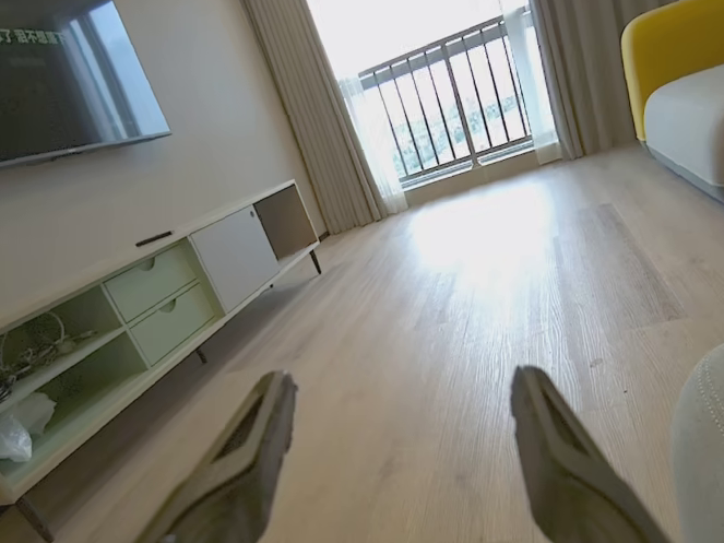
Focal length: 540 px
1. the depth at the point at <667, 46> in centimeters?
240 cm, roughly.
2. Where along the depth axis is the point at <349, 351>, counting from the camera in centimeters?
Roughly 166 cm.
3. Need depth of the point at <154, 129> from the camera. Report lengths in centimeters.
The depth is 236 cm.
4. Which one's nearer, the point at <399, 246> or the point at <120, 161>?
The point at <120, 161> is closer to the camera.
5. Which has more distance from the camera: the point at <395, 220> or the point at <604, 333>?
The point at <395, 220>, it's more distant.
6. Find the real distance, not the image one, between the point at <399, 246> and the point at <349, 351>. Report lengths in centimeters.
It's about 117 cm.
